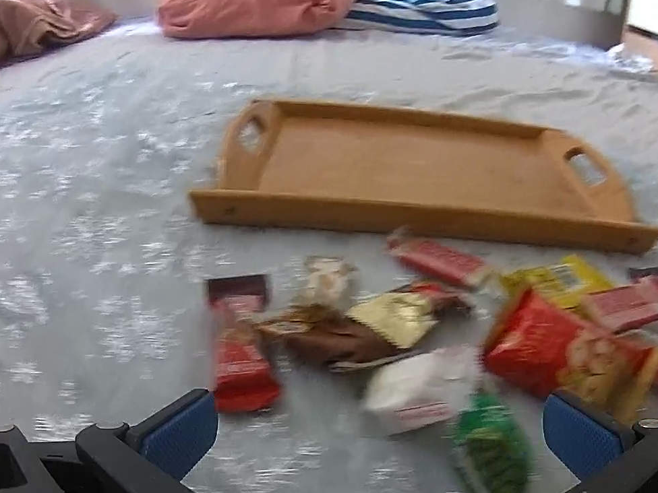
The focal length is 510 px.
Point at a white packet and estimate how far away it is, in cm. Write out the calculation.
Pixel: (421, 388)
Endpoints: (363, 409), (482, 371)
Size in the image = sqrt((482 - 363)^2 + (409 - 371)^2) = 125 px
Real size ≈ 5.5 cm
Distance = focal length * real size / size in the image = 510 * 5.5 / 125 = 22.4 cm
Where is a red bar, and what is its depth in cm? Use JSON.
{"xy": [241, 367], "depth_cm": 22.5}
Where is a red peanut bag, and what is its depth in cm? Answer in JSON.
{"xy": [563, 349], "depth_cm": 22.9}
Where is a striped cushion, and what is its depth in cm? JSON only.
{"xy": [428, 6], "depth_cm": 129.1}
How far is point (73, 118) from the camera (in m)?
0.519
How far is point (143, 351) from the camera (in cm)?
23.7
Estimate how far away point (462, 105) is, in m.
0.678
